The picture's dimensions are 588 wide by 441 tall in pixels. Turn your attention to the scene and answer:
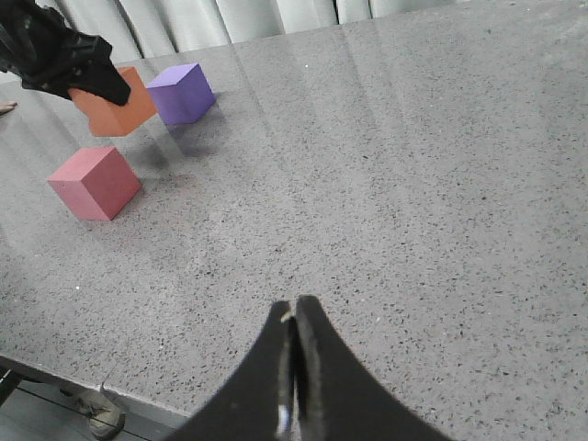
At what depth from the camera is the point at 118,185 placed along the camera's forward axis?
51.4 centimetres

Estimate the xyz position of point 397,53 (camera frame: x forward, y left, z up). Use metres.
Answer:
(0.575, -0.127, 0.200)

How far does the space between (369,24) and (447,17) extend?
5.04 inches

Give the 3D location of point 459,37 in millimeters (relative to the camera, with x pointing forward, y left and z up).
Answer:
(545, -195, 209)

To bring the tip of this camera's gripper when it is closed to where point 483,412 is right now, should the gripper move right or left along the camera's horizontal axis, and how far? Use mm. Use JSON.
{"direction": "right", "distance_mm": 93}

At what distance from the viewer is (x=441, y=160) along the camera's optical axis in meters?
0.387

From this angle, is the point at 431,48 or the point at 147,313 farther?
the point at 431,48

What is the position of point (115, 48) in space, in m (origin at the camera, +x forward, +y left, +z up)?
(1.019, 0.410, 0.365)

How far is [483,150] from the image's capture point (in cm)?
37.8

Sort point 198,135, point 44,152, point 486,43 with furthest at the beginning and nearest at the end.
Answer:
1. point 44,152
2. point 198,135
3. point 486,43

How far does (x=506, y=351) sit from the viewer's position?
246 millimetres

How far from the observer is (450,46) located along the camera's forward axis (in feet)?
1.761

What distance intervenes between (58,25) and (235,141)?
0.217 meters

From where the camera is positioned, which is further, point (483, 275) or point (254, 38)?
point (254, 38)

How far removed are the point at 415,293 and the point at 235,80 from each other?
1.737 feet

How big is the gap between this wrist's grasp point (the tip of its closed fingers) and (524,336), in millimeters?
184

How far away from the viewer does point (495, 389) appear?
0.767 ft

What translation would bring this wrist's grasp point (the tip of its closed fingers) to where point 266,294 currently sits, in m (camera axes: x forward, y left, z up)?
(0.225, 0.024, -0.032)

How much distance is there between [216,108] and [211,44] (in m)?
0.300

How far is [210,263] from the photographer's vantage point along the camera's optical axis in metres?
0.396

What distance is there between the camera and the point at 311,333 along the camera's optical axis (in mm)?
93

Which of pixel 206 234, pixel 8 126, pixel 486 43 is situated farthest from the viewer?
pixel 8 126

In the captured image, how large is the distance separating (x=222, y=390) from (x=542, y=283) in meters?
0.250

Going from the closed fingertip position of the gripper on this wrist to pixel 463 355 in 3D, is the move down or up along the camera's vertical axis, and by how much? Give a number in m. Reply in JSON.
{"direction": "down", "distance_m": 0.049}

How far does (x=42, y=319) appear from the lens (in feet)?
1.394

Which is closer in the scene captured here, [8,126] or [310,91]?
[310,91]

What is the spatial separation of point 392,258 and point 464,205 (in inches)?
2.76
